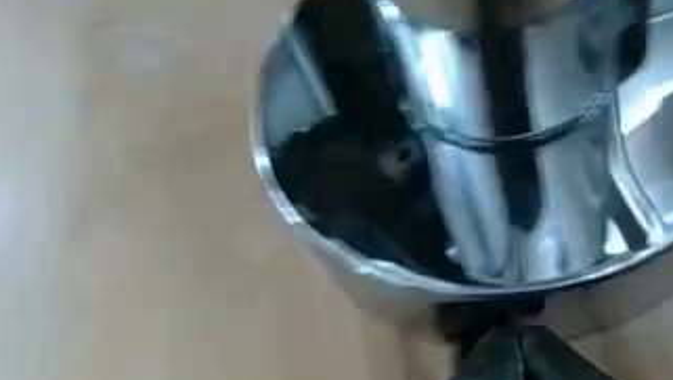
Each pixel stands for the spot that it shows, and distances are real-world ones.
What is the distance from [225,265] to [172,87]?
6.0cm

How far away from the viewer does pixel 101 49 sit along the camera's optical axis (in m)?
0.203

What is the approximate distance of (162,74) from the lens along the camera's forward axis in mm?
187

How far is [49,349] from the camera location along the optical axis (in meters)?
0.143

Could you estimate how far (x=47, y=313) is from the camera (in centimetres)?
14.9

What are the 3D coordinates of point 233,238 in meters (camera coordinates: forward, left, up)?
(0.145, 0.020, -0.010)

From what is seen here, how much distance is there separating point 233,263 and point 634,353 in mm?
79

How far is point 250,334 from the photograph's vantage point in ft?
0.429

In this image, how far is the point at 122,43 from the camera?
0.202 metres

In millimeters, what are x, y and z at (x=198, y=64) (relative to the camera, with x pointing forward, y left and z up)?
(185, 34, 31)

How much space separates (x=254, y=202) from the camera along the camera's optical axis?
15.0 centimetres

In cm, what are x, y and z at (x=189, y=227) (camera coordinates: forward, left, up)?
(15.1, 3.0, -0.8)

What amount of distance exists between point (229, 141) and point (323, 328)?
5.6 centimetres

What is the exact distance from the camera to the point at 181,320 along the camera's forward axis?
0.138 m

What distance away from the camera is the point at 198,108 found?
17.4cm
